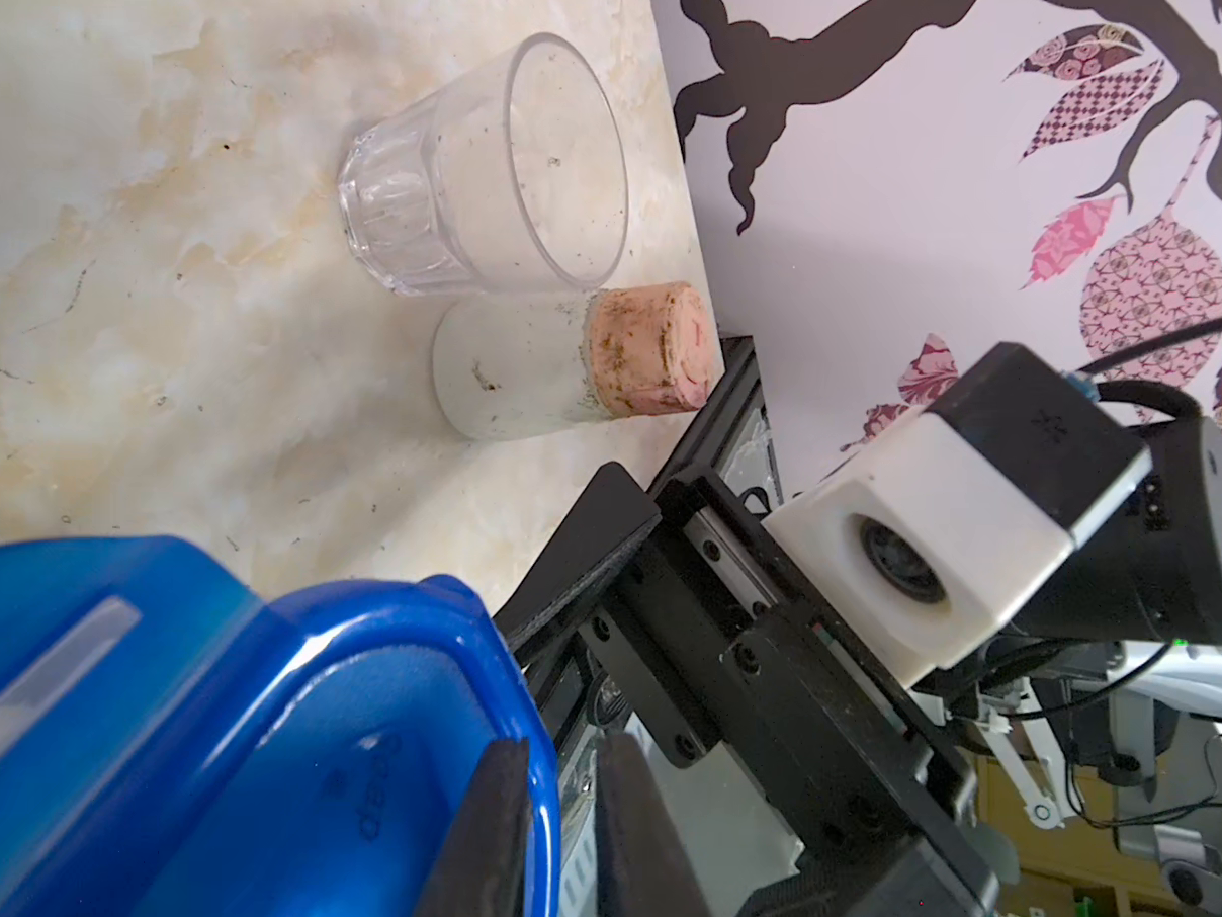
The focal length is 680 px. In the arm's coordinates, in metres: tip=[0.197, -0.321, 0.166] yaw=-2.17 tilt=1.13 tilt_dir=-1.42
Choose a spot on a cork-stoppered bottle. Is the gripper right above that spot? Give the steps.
Cork-stoppered bottle: at (522, 381)
Where the gripper would land: (52, 665)
Error right in the picture ≈ 0.138 m
Error up in the picture ≈ 0.091 m
Picture right, in the arm's axes = (cos(yaw), sin(yaw)) = (cos(-2.17), sin(-2.17)) = (-0.564, -0.826)
Picture up, in the arm's axes = (-sin(yaw), cos(yaw)) = (0.826, -0.564)
Move = error right × picture right + error up × picture up = 0.138 × (-0.564, -0.826) + 0.091 × (0.826, -0.564) = (-0.003, -0.165) m
Target = tip + move = (0.197, -0.321) + (-0.003, -0.165) = (0.194, -0.486) m
Distance to move = √((-0.003)² + (-0.165)²) = 0.165 m
Lined up (within 0.02 m)? 0.165 ≥ 0.02, so no
